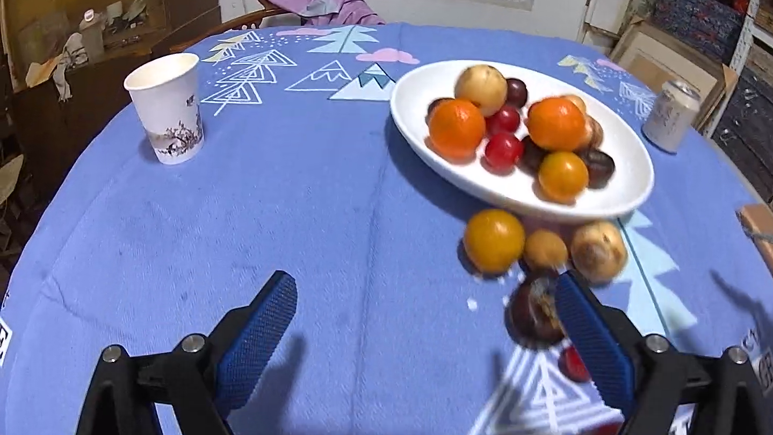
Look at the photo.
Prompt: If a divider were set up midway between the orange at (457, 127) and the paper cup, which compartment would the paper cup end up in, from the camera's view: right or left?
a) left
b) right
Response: a

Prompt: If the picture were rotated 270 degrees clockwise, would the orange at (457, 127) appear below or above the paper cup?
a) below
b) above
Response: b

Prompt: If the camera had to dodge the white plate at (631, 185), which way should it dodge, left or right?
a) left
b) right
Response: a

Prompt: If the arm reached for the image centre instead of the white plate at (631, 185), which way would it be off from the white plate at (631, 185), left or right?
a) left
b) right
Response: a

